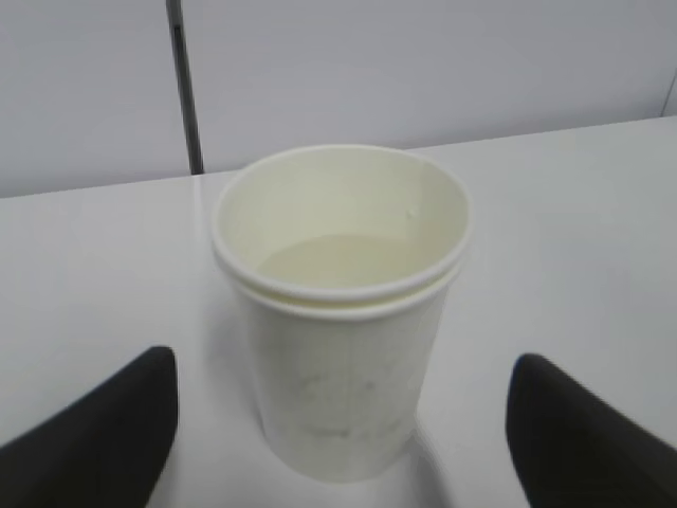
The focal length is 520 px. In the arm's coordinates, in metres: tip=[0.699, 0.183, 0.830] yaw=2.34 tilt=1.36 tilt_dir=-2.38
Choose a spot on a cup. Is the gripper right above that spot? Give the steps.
Cup: at (342, 240)
Going straight down, the gripper lands at: (348, 373)
Error right in the image ≈ -0.001 m
Error up in the image ≈ 0.069 m
Image right, in the arm's axes = (cos(yaw), sin(yaw)) = (cos(2.34), sin(2.34)) = (-0.696, 0.718)
Image up, in the arm's axes = (-sin(yaw), cos(yaw)) = (-0.718, -0.696)
Move = error right × image right + error up × image up = -0.001 × (-0.696, 0.718) + 0.069 × (-0.718, -0.696) = (-0.049, -0.049) m
New position = tip + move = (0.699, 0.183) + (-0.049, -0.049) = (0.650, 0.134) m
Length of the move = √((-0.049)² + (-0.049)²) = 0.069 m
Lined up (within 0.02 m)? 0.069 ≥ 0.02, so no
